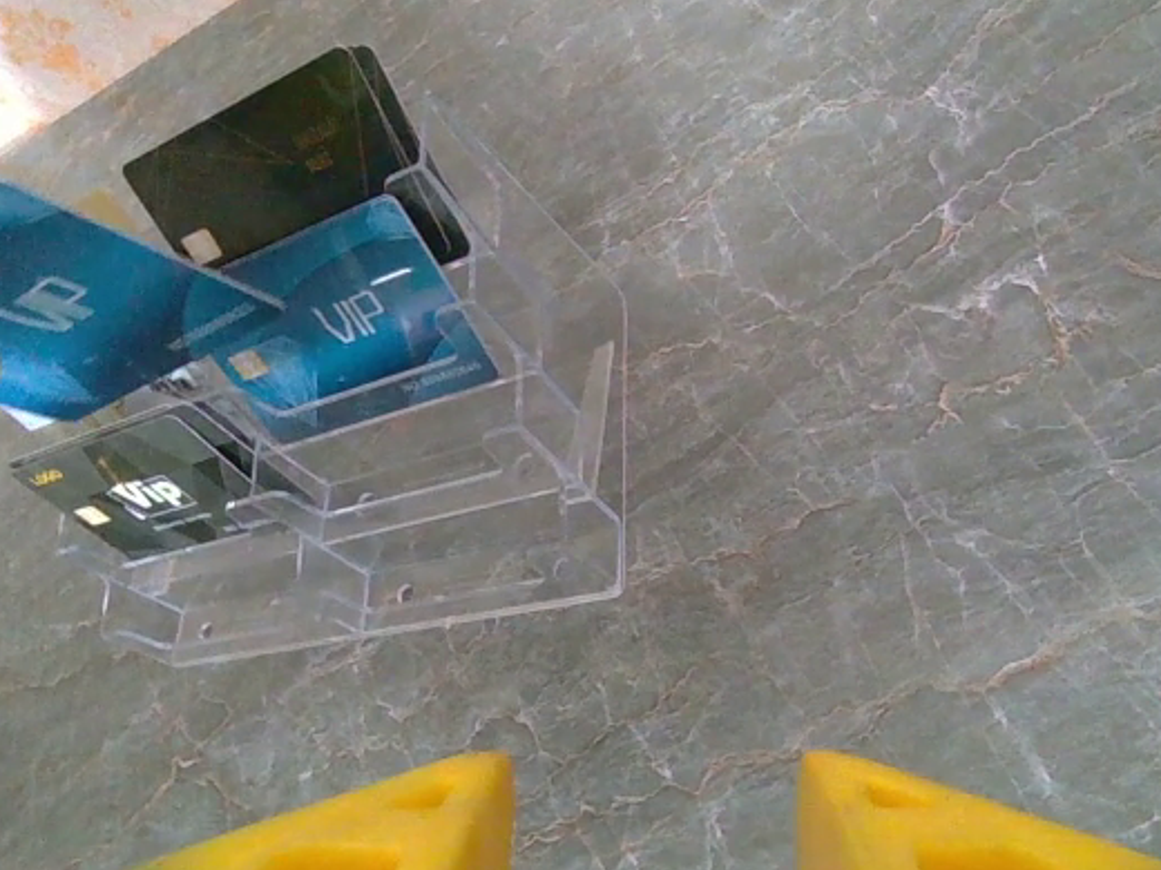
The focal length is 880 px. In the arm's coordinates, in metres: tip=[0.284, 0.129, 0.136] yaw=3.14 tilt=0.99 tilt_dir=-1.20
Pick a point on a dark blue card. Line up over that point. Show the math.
Dark blue card: pixel (88, 306)
Where the gripper would land: (931, 833)
Offset right in the image ≈ -0.116 m
Offset up in the image ≈ 0.093 m
Image right, in the arm's axes = (cos(yaw), sin(yaw)) = (cos(3.14), sin(3.14)) = (-1.000, 0.002)
Image up, in the arm's axes = (-sin(yaw), cos(yaw)) = (-0.002, -1.000)
Move = offset right × image right + offset up × image up = -0.116 × (-1.000, 0.002) + 0.093 × (-0.002, -1.000) = (0.116, -0.093) m
New position = tip + move = (0.284, 0.129) + (0.116, -0.093) = (0.400, 0.036) m
Length of the move = √(0.116² + (-0.093)²) = 0.149 m
Already lined up (within 0.02 m)? 0.149 ≥ 0.02, so no
